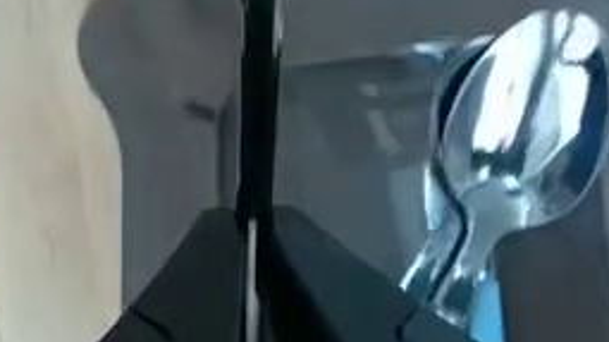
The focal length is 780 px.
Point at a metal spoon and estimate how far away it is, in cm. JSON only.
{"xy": [533, 111], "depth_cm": 22.8}
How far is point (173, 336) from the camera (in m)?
0.07
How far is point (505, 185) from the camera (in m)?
0.23
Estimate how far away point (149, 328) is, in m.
0.07
